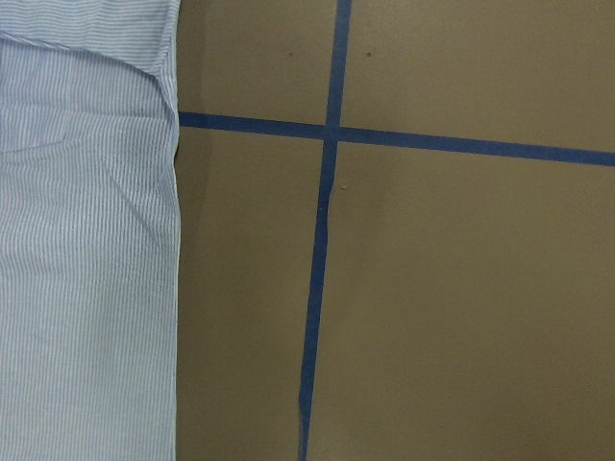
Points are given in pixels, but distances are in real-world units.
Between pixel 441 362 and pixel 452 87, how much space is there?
0.197 m

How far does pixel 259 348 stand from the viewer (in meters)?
0.317

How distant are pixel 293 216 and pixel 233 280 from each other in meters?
0.062

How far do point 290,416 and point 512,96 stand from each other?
0.279 m

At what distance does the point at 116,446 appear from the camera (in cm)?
31.4

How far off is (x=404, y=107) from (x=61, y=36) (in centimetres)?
23.8

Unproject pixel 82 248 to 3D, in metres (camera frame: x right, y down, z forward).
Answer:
(-0.156, 0.013, 0.305)

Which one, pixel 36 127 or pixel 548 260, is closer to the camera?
pixel 36 127

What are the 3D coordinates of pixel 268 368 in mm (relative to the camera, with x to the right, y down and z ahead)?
(-29, 100, 318)

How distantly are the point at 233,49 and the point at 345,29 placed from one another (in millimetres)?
79

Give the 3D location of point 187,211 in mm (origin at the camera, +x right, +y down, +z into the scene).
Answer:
(-85, -12, 311)

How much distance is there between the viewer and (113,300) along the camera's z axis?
0.308 metres

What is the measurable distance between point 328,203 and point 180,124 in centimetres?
11.7

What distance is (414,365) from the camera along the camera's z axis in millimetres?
321

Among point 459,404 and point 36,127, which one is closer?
point 36,127

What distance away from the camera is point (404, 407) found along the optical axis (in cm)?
32.2

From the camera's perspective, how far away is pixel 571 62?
31.7cm

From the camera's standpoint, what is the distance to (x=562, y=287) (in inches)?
12.75

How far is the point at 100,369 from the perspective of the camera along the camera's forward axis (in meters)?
0.312

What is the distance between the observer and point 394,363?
1.052 ft

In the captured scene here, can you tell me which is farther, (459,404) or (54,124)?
(459,404)
